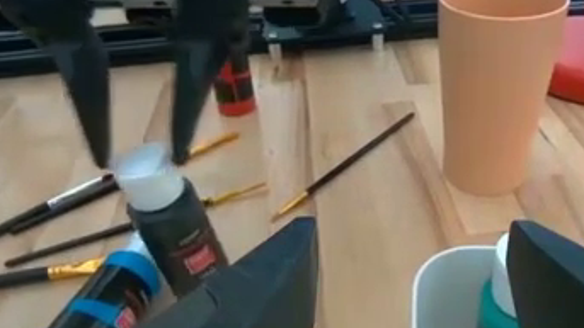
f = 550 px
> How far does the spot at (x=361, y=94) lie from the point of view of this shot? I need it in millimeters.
about 499 mm
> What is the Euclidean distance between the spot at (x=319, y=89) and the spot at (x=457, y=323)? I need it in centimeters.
about 31.8 cm
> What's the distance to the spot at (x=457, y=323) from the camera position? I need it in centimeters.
about 23.5 cm
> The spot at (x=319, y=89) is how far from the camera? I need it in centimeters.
about 51.7 cm
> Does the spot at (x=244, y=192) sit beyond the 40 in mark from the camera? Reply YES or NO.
NO
